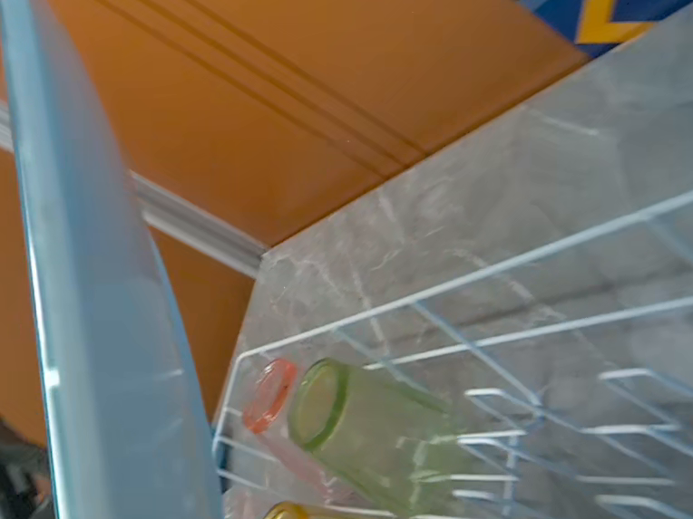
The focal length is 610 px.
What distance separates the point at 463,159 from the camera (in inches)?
24.95

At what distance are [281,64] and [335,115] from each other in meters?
0.087

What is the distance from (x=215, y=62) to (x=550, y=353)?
0.444 meters

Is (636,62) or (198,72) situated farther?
(198,72)

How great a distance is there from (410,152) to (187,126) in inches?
11.41

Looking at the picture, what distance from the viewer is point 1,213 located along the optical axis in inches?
32.13

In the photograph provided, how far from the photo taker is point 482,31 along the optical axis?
0.568m

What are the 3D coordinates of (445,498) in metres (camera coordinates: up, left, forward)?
(-0.150, -0.061, 0.443)

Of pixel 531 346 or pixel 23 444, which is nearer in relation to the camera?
pixel 23 444

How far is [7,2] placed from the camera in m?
0.085

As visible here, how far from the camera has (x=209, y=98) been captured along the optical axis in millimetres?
722

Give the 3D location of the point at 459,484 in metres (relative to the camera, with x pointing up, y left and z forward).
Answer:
(-0.146, -0.072, 0.460)

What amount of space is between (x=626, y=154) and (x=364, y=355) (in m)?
0.282

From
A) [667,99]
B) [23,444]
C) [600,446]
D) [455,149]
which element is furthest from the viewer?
[455,149]

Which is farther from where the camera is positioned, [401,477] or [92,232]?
[401,477]

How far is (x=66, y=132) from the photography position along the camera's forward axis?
0.082m

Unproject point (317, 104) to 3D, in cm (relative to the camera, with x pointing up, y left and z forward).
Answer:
(16.6, 3.9, 69.3)

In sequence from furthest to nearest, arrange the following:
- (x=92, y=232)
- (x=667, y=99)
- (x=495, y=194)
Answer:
(x=495, y=194), (x=667, y=99), (x=92, y=232)

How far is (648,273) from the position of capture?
0.416 metres

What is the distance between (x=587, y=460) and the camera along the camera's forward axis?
0.396 m

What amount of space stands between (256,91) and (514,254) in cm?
34.4

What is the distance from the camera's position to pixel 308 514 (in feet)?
1.299

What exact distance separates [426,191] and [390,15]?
6.92 inches
